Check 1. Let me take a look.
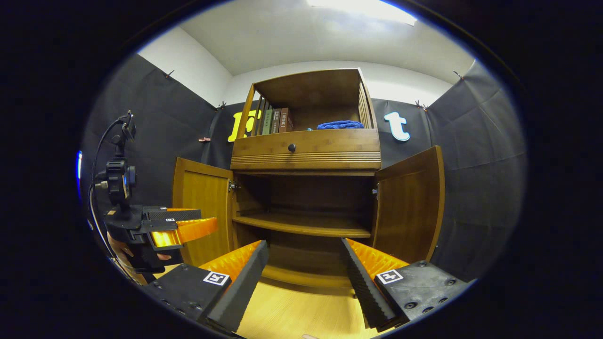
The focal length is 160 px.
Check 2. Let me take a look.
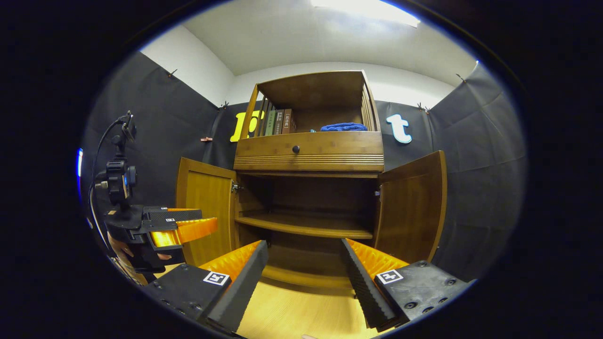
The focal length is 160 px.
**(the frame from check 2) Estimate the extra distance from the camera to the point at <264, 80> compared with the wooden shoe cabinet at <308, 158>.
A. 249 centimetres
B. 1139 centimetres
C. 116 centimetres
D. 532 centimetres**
C

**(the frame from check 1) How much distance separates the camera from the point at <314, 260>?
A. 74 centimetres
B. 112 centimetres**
A

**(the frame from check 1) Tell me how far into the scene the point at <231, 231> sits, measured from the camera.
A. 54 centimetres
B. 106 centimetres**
A

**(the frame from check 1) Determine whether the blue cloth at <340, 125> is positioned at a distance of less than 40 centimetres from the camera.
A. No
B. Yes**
A

